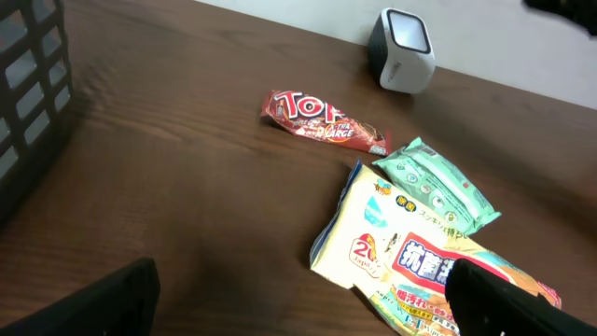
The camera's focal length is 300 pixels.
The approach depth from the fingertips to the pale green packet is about 219 mm.
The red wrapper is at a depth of 334 mm.
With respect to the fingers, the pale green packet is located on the right.
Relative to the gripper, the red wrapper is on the right.
